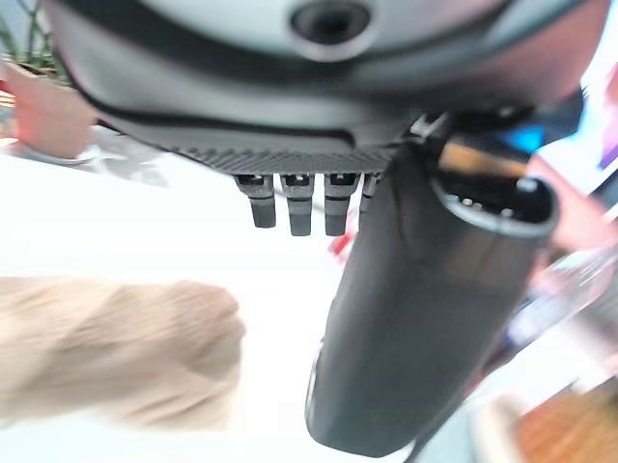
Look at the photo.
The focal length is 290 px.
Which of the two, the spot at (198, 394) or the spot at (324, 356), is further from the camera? Of the spot at (198, 394) and the spot at (324, 356), the more distant from the viewpoint is the spot at (198, 394).
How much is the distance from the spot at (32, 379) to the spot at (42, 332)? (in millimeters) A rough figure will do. Straight-line distance, the spot at (32, 379) to the spot at (42, 332): 15 mm.
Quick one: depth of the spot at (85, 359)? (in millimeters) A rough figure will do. The spot at (85, 359) lies at roughly 99 mm from the camera.
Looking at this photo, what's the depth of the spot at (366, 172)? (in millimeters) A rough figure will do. The depth of the spot at (366, 172) is 85 mm.
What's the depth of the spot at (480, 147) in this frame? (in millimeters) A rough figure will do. The spot at (480, 147) appears at a camera distance of 53 mm.
